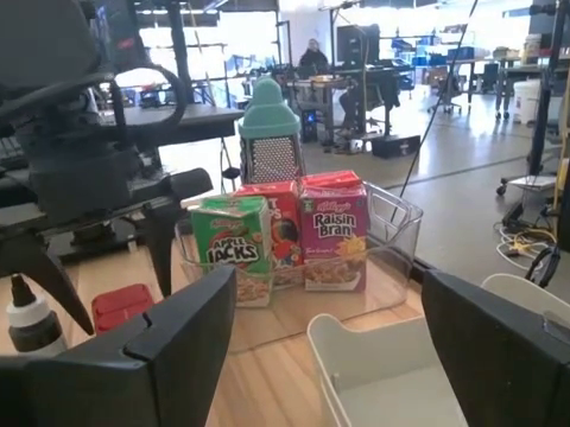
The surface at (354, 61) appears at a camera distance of 4.35 metres.
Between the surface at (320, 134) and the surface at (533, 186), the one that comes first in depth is the surface at (533, 186).
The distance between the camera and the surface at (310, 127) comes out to 4.57 metres.
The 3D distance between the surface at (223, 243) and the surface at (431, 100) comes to 4.96 metres.
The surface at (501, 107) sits 4.67 metres from the camera.
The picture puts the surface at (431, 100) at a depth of 4.75 metres.
